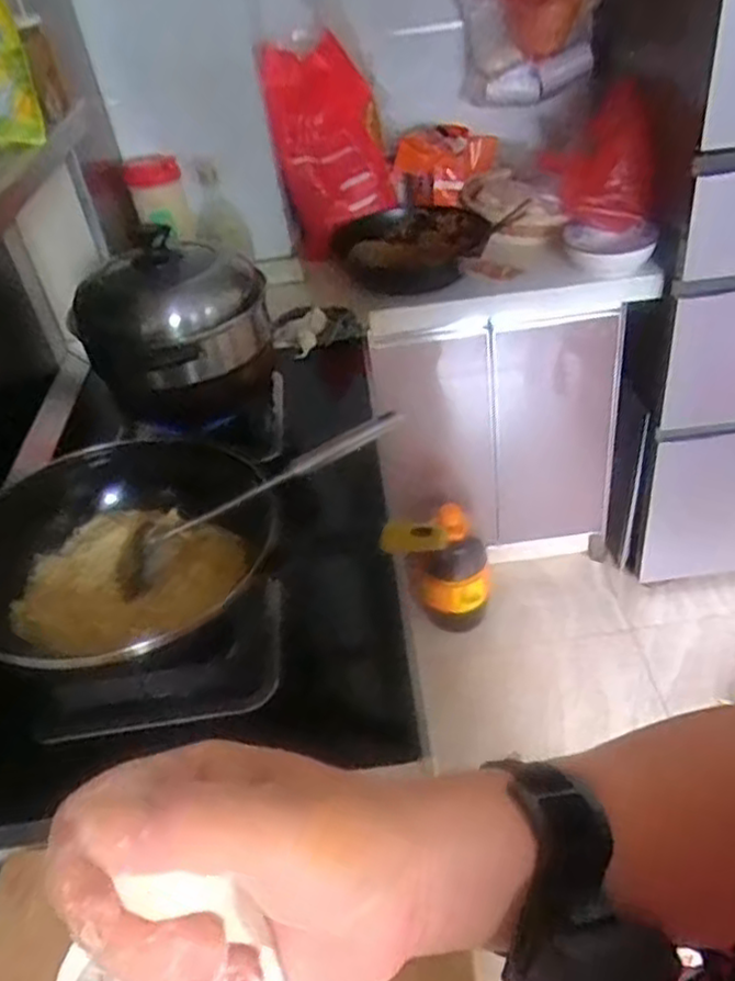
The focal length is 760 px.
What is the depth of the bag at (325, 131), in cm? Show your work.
Endpoints: (277, 43), (324, 258)
Physical size ≈ 47.2 cm
Apparent size = √((324 − 277)² + (258 − 43)²) = 220 px
Depth = focal length × physical size ÷ apparent size = 760 × 47.2 ÷ 220 = 163.1 cm
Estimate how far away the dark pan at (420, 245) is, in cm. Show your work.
Endpoints: (329, 247), (490, 232)
Physical size ≈ 33.3 cm
Apparent size = √((490 − 329)² + (247 − 232)²) = 162 px
Depth = focal length × physical size ÷ apparent size = 760 × 33.3 ÷ 162 = 156.2 cm
